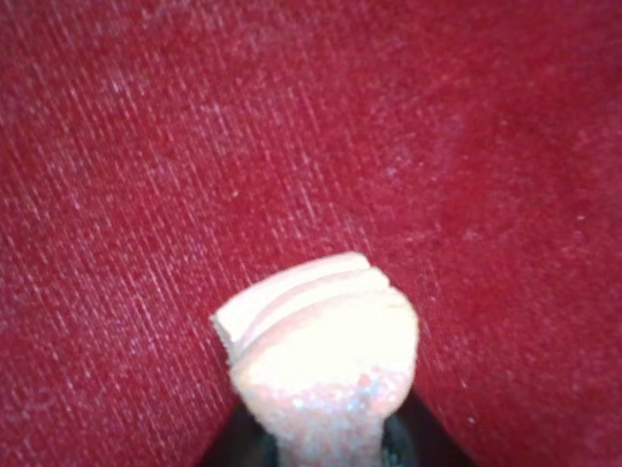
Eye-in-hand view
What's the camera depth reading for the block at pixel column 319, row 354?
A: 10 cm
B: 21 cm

A

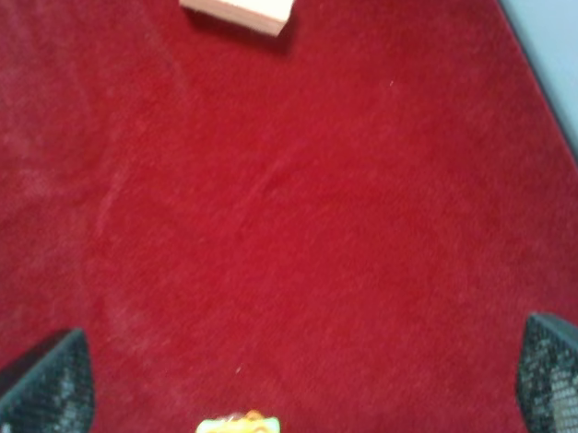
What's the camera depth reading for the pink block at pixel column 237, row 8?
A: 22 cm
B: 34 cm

B

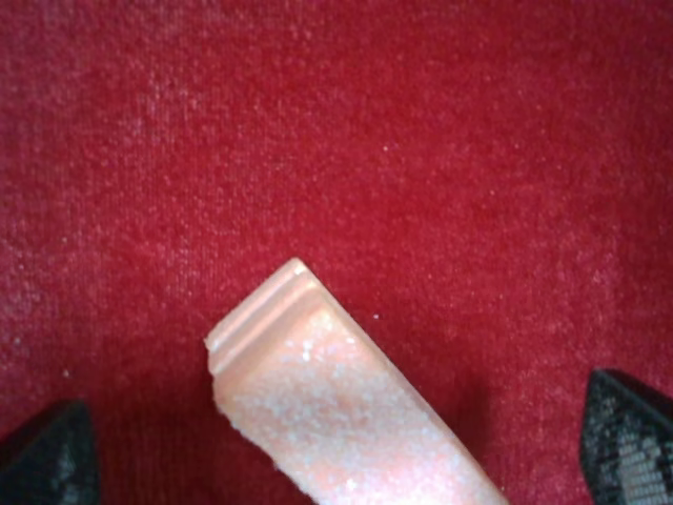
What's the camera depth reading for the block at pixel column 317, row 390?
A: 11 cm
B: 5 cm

A

